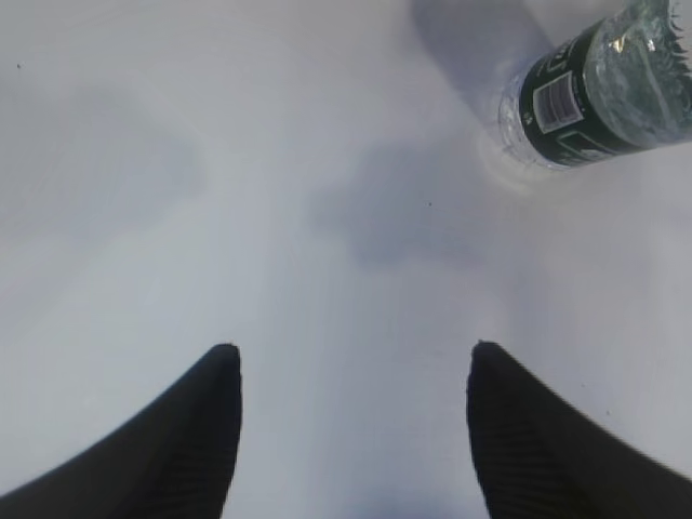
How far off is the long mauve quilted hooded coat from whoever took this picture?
I'd need a view that shows the long mauve quilted hooded coat, and this one doesn't.
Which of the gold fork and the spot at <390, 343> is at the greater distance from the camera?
This photo doesn't show any gold fork.
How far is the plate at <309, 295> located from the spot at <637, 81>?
I don't see a plate.
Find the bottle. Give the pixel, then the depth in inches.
<607, 92>, 7.9 in
